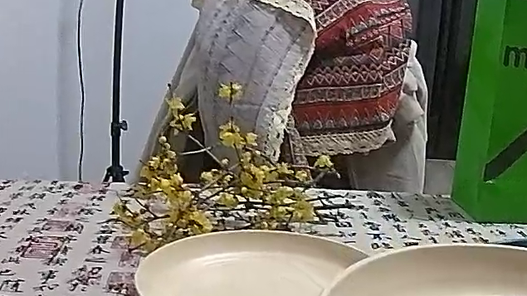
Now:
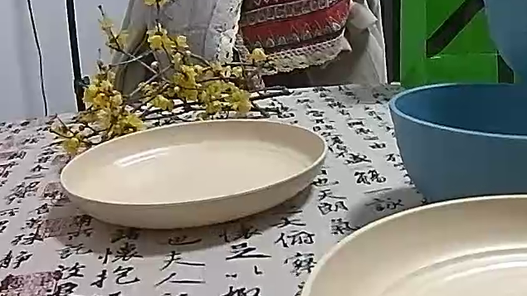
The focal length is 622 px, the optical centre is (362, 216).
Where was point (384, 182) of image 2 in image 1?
out of view
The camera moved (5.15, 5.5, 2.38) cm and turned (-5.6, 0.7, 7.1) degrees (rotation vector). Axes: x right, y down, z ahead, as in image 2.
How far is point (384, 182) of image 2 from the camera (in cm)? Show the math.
Same point in image 1: out of view, so can't triangulate
Depth ~ 47.1 cm
